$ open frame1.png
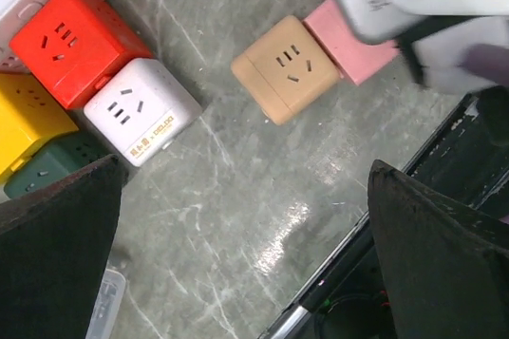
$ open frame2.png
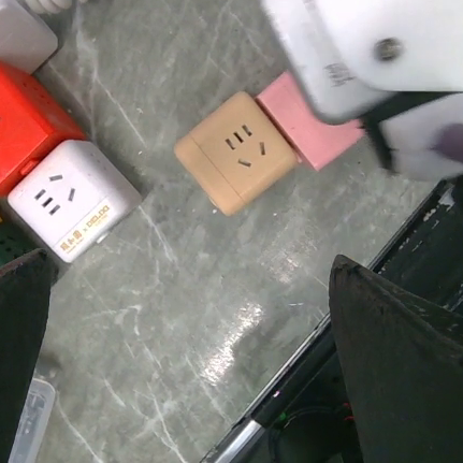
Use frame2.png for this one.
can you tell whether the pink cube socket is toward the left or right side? right
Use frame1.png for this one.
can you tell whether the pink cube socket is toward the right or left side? right
